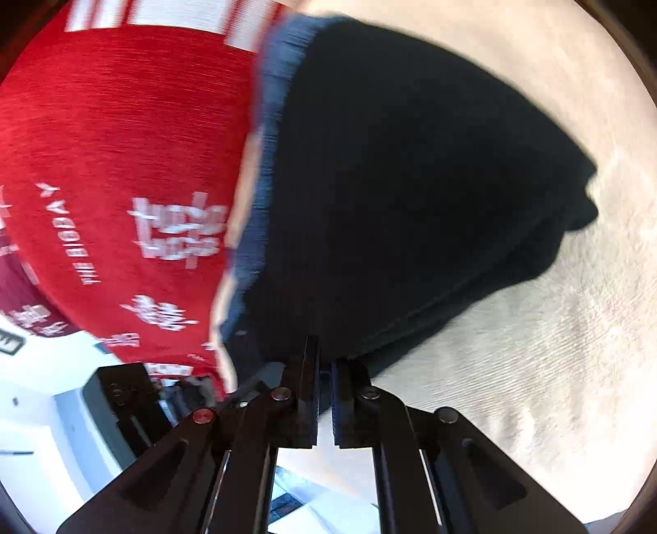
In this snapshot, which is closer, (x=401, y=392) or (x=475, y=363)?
(x=475, y=363)

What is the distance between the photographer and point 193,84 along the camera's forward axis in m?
0.16

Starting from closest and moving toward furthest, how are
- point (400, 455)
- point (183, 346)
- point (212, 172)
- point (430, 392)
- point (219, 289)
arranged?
1. point (400, 455)
2. point (430, 392)
3. point (212, 172)
4. point (219, 289)
5. point (183, 346)

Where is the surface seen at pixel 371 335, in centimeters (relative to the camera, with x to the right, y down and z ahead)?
(2.5, 2.8, 12.5)

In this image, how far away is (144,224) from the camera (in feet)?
0.97

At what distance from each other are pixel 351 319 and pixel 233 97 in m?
0.23

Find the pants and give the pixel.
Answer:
(411, 185)

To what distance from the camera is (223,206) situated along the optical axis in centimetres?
32.8

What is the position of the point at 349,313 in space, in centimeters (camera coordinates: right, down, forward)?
(1.4, 1.8, 13.7)

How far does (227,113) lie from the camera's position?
0.20 metres

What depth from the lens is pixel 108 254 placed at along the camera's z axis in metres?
0.33

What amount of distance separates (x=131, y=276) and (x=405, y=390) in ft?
1.68

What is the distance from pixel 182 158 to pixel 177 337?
2.188ft

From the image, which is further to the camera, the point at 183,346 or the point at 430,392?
the point at 183,346

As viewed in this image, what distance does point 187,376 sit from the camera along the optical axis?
127.3cm

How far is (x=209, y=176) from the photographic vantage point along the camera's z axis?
0.884 feet

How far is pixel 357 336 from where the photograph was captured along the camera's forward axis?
0.427ft

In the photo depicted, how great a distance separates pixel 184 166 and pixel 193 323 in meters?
0.52
